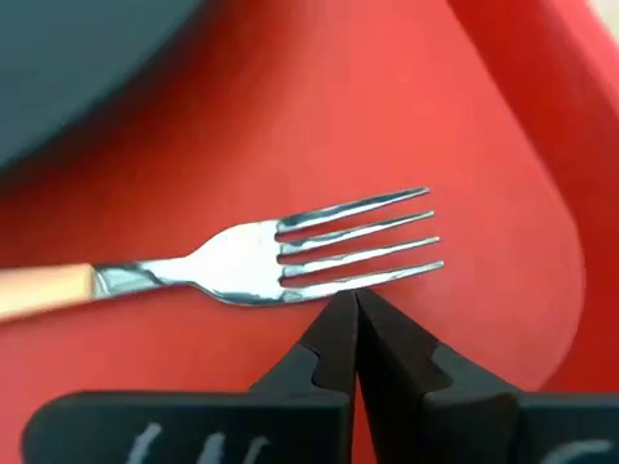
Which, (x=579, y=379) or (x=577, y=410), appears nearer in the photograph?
(x=577, y=410)

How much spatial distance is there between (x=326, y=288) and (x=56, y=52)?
11.2cm

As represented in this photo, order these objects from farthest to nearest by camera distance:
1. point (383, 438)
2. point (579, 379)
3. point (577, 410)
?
point (579, 379) > point (383, 438) > point (577, 410)

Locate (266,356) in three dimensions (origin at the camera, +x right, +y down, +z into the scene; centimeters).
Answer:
(-1.1, 3.3, 10.9)

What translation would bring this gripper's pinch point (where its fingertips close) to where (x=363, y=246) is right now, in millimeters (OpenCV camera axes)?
(3, -15, 4)

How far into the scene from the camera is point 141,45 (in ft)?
0.414

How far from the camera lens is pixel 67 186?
0.121 m

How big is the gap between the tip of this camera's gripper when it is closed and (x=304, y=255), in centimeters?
1.8

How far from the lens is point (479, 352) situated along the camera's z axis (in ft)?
0.349

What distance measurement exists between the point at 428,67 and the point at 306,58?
0.037 meters

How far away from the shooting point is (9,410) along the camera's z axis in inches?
4.29

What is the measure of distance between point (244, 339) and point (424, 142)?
0.075m

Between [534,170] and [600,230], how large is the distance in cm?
2.3

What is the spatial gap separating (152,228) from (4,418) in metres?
0.062

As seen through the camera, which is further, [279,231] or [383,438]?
[279,231]

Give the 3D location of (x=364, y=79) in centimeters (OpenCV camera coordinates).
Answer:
(1.6, -4.6, 12.4)

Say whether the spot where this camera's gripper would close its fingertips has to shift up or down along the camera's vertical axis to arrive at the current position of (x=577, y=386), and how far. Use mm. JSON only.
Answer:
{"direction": "down", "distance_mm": 20}

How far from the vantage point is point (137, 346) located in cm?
11.1

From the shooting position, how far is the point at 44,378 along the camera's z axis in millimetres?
110

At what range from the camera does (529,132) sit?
11.8cm

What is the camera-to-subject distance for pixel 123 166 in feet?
0.400

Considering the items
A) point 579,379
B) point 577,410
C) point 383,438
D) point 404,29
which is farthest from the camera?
point 404,29

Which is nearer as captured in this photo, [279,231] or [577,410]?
[577,410]

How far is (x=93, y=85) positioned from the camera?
0.409 ft

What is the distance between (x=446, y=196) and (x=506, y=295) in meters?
0.031

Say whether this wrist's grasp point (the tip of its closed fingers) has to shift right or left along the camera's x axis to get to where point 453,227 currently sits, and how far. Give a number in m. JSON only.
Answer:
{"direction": "right", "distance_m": 0.028}

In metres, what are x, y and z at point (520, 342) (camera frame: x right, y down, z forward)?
(0.055, 0.029, 0.108)
